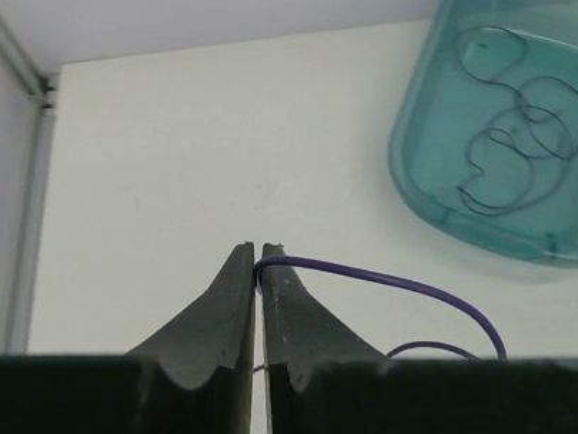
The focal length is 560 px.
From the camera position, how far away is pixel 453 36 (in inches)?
28.36

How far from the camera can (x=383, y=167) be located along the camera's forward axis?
0.661 m

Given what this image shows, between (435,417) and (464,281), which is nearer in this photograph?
(435,417)

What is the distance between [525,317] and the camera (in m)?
0.579

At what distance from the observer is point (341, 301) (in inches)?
23.49

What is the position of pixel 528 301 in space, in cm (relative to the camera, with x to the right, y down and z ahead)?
(24.5, 8.6, 58.6)

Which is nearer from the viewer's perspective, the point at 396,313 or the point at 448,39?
the point at 396,313

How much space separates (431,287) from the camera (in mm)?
588

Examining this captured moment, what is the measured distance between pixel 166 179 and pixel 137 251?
0.097 m

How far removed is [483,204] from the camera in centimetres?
63.3

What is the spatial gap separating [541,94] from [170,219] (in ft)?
1.554

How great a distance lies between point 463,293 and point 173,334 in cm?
54.8

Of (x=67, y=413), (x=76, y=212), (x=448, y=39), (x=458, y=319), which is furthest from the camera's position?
(x=448, y=39)

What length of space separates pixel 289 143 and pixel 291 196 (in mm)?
72

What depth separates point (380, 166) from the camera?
0.663 meters

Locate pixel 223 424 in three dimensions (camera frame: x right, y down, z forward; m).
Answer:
(-0.006, 0.018, 0.050)

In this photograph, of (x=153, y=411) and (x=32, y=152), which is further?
(x=32, y=152)

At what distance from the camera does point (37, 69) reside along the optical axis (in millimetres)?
759

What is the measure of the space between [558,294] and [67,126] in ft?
2.015

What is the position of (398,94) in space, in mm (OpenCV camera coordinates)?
(138, -154, 704)

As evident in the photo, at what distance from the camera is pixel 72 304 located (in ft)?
2.016

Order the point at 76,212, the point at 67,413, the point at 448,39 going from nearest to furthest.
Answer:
the point at 67,413
the point at 76,212
the point at 448,39

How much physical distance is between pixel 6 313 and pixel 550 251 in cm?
58.5
